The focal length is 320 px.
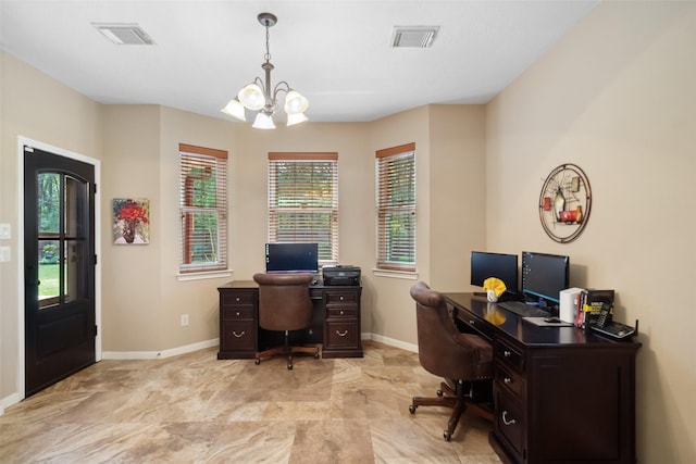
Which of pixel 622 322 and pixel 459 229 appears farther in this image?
pixel 459 229

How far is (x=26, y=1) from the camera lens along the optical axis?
198cm

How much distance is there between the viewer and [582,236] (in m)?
2.12

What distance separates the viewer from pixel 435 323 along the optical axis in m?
2.14

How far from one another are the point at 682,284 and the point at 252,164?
3.95 meters

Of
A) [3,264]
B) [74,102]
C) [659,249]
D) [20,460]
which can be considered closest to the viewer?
[659,249]

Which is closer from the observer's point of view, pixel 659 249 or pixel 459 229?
pixel 659 249

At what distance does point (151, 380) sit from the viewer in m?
2.97

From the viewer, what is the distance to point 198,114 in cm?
380

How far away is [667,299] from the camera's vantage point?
1.57 m

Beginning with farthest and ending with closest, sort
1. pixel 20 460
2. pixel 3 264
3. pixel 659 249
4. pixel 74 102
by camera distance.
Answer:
pixel 74 102 → pixel 3 264 → pixel 20 460 → pixel 659 249

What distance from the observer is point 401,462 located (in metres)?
1.91

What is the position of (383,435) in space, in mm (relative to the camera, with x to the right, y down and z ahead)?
(242, 1393, 2168)

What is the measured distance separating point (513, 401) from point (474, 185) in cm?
234

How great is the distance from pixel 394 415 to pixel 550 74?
288 centimetres

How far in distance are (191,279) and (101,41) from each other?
7.87ft

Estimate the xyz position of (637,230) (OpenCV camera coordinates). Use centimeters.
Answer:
(157, -1, 172)

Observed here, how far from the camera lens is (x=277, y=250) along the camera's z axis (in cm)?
381

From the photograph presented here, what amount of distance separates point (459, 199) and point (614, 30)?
6.23 ft

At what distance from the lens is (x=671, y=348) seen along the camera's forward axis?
1.54 m

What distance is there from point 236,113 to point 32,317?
99.1 inches

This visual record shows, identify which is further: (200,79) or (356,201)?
(356,201)

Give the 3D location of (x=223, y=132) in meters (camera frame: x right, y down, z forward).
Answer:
(-1.56, -1.26, 3.97)
